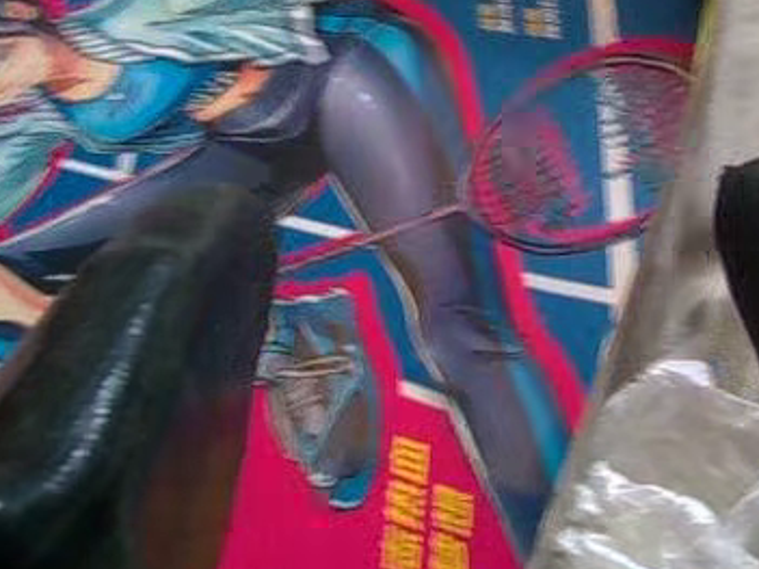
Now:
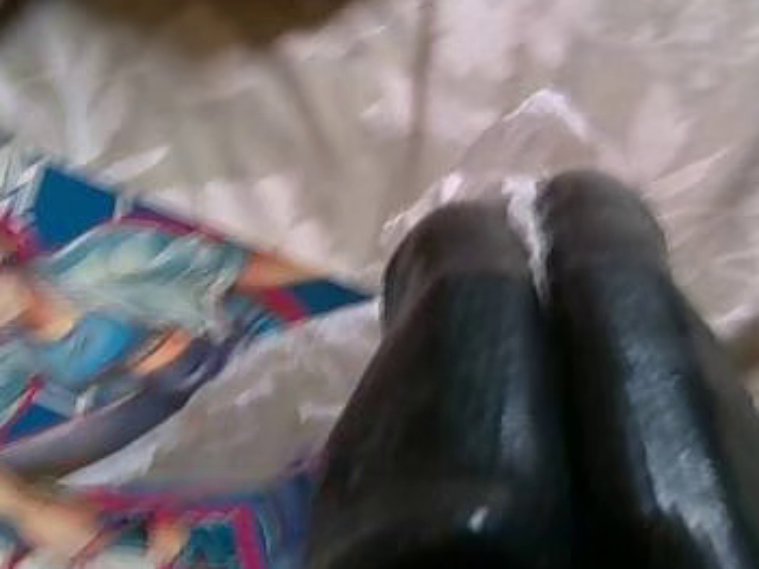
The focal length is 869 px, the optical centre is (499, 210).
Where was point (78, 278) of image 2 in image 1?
[123, 25]
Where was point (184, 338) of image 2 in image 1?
[267, 68]
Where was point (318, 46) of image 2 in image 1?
out of view
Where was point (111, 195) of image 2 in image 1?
out of view
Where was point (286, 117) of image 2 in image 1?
out of view
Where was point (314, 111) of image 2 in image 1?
out of view
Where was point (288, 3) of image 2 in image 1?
out of view
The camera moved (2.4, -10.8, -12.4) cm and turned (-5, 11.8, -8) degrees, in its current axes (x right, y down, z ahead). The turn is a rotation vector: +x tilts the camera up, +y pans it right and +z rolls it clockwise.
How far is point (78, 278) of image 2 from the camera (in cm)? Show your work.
Match in image 1: (123, 25)
Lens distortion: small
Without the rotation = (123, 25) rotated by (5, -11.8, 8) degrees = (-87, -156)
Parallax in y = -156 − 278 = -434 px
Pixels from centre = -156 − 210 = -366 px
Depth = (focal length × move down − pixels from centre × move ahead) / parallax = (869 × (-10.8) − (-366) × (-12.4)) / (-434) = (-9385.2 − 4538.4) / (-434) = -13923.6 / (-434) = 32.1 cm
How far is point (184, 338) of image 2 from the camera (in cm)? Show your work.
Match in image 1: (267, 68)
Lens distortion: small
Without the rotation = (267, 68) rotated by (5, -11.8, 8) degrees = (85, -74)
Parallax in y = -74 − 338 = -412 px
Pixels from centre = -74 − 210 = -284 px
Depth = (focal length × move down − pixels from centre × move ahead) / parallax = (869 × (-10.8) − (-284) × (-12.4)) / (-412) = (-9385.2 − 3521.6) / (-412) = -12906.8 / (-412) = 31.3 cm
